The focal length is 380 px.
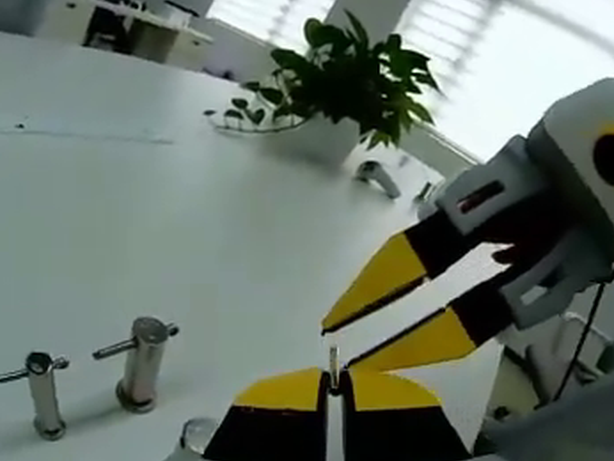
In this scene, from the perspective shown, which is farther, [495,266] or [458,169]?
[458,169]

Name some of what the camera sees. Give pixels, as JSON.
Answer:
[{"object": "thin cotter pin", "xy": [336, 362]}]

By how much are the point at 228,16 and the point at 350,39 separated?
11.354 ft

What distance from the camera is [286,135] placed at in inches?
37.89

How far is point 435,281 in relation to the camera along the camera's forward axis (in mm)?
589

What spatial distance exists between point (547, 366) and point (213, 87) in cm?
156.6

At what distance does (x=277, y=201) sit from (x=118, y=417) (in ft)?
1.384

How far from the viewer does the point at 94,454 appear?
15.3 cm

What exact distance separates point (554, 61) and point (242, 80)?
268.2cm

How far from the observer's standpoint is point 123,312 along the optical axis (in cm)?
25.2

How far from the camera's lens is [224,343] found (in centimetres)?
27.9

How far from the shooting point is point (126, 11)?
2.495m

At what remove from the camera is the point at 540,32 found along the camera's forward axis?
6.165 ft

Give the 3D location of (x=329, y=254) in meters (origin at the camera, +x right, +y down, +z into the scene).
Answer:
(0.029, 0.031, 0.493)

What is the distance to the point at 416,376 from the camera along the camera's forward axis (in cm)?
34.6

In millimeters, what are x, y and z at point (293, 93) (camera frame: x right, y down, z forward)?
(-32, -307, 805)

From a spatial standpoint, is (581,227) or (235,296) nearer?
(581,227)

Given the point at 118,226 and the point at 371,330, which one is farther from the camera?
the point at 371,330
